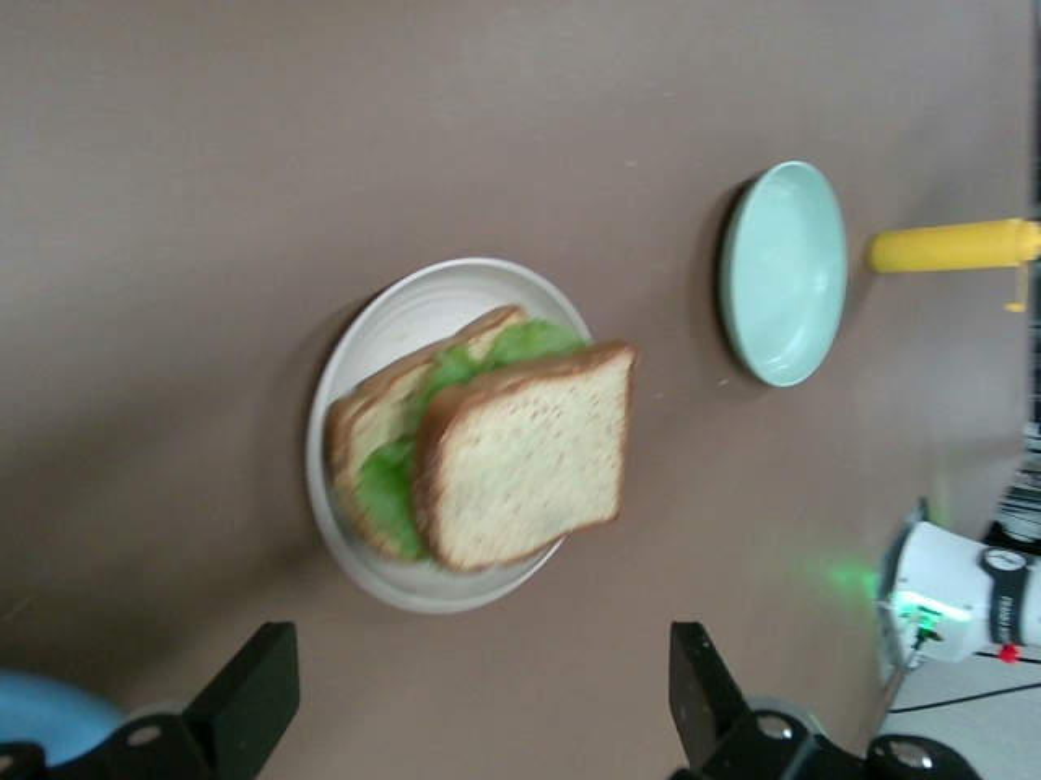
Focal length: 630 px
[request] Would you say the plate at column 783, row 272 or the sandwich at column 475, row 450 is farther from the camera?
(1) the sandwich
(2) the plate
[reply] 2
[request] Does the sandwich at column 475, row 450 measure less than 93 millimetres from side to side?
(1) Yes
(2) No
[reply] 2
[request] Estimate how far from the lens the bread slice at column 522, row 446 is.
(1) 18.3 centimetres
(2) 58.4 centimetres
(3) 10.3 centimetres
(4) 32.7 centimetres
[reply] 4
